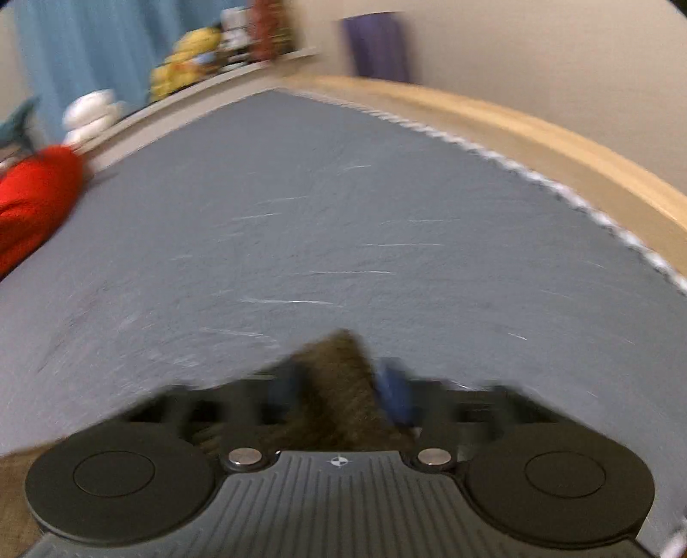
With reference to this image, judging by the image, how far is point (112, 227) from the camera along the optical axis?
43.6 centimetres

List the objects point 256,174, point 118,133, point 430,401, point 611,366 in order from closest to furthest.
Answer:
1. point 430,401
2. point 611,366
3. point 256,174
4. point 118,133

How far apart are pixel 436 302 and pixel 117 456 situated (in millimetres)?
179

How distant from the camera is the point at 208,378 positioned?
0.593 feet

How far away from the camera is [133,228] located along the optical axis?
1.305ft

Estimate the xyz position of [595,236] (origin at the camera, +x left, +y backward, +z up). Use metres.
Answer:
(-0.204, -0.197, 0.042)

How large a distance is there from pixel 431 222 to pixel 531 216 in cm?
8.8

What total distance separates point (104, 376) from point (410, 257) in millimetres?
258

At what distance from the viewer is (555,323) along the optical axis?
15.8 centimetres

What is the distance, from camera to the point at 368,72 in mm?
871

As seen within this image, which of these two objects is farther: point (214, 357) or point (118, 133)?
point (118, 133)

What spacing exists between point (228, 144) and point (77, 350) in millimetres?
499

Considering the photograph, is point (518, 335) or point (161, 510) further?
point (518, 335)

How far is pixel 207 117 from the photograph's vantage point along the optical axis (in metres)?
0.97

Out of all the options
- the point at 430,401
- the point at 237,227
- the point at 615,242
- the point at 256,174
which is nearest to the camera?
the point at 430,401

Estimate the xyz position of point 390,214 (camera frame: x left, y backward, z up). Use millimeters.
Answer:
(-41, -269, 63)

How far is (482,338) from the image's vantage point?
0.17 meters

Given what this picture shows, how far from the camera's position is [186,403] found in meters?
0.07

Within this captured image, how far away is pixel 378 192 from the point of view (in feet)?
0.98

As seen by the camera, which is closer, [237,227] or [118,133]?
[237,227]

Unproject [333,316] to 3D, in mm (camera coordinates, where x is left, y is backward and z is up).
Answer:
(6, -199, -18)

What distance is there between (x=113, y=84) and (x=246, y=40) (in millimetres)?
923

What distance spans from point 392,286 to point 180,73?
4.732ft
